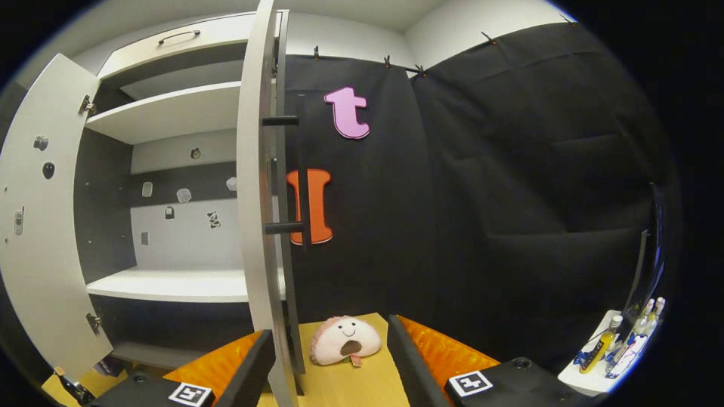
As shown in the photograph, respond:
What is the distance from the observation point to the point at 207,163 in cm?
64.1

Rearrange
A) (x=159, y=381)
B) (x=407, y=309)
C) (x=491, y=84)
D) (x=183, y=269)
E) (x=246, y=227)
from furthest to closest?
(x=407, y=309)
(x=491, y=84)
(x=183, y=269)
(x=246, y=227)
(x=159, y=381)

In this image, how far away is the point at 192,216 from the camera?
61.3 cm

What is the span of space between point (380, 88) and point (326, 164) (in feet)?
1.746

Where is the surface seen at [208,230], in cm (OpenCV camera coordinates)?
(-46.9, 8.7, 63.2)

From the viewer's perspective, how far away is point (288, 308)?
38.7 cm

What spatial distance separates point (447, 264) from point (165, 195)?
1.128 meters

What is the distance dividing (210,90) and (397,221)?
0.844 metres

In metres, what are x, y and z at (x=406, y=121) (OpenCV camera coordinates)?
(0.216, -0.431, 1.066)

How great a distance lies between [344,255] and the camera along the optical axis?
922 millimetres

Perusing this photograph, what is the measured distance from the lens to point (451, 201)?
3.284ft

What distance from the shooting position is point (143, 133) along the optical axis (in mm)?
445

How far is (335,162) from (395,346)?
876 mm

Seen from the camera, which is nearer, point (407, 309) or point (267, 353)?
point (267, 353)

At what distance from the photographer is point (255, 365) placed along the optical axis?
0.289ft

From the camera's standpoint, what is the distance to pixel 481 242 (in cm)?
86.5

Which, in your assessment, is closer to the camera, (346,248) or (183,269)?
(183,269)

